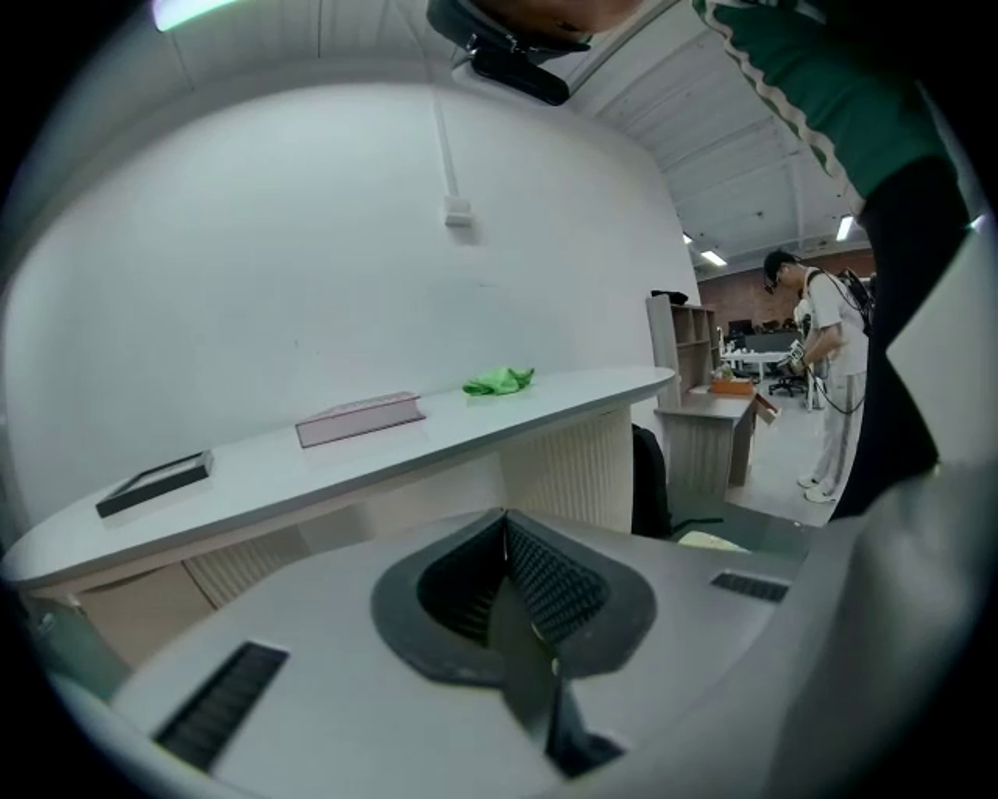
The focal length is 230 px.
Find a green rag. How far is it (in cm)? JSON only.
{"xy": [501, 378], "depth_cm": 40.8}
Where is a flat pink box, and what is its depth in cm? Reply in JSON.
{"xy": [359, 420], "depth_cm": 25.9}
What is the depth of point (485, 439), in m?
0.191
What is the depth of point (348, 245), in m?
0.520
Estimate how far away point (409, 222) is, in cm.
58.3
